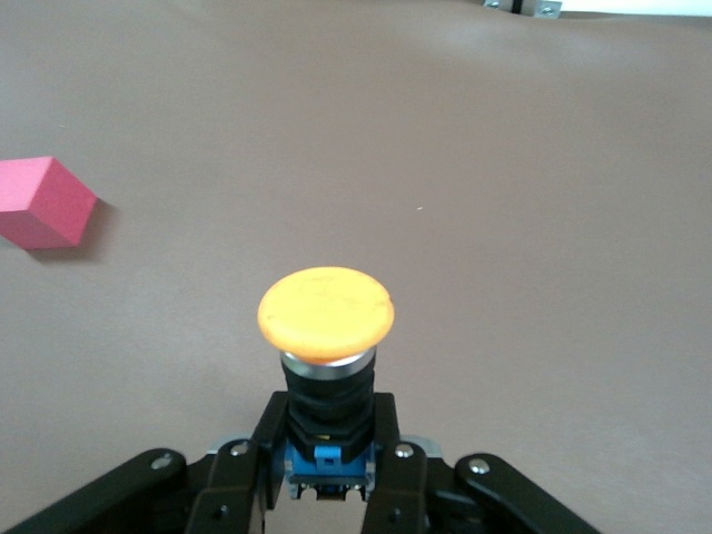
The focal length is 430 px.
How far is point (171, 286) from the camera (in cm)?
36.4
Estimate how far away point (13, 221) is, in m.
0.366
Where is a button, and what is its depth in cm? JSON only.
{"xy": [327, 334], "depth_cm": 11.3}
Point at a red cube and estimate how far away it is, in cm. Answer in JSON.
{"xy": [43, 201], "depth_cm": 36.5}
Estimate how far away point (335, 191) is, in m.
0.384
